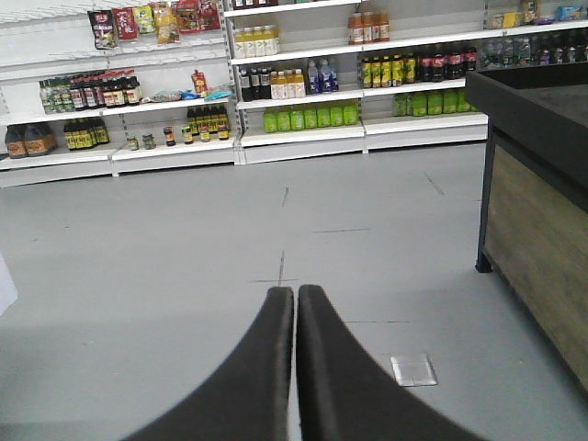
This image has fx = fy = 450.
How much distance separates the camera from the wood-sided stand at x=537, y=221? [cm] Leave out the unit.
126
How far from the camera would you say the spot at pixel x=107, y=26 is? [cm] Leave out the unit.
326
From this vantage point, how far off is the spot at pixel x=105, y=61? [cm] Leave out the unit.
343
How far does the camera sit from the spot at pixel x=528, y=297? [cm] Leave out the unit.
136
